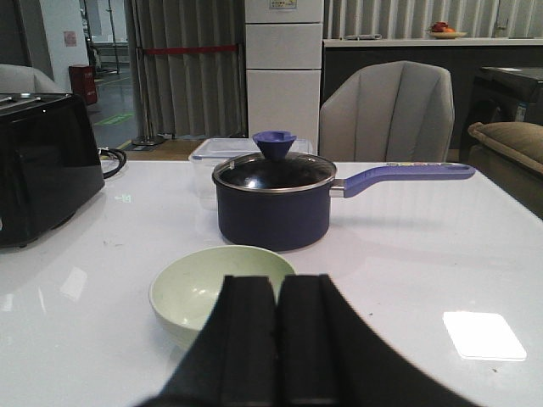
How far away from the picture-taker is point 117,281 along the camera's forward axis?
0.49m

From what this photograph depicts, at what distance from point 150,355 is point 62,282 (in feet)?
0.58

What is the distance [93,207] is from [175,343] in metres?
0.39

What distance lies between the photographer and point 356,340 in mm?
88

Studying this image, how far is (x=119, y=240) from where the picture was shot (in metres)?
0.59

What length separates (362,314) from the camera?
428 millimetres

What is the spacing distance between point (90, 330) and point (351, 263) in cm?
30.2

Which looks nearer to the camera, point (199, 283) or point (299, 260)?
point (199, 283)

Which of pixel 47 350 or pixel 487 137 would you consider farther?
pixel 487 137

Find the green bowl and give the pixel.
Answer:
(213, 289)

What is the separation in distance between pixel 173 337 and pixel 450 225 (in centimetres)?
44.6

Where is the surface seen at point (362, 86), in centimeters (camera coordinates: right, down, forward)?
(36.2, -41.2, 161.6)

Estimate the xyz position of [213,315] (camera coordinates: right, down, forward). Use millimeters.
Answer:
(-13, 29, 98)

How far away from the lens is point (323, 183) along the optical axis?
1.734 feet

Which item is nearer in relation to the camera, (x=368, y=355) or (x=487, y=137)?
(x=368, y=355)

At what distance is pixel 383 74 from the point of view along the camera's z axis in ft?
5.25

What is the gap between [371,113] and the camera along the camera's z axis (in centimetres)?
162.1

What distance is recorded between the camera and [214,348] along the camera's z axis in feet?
0.28
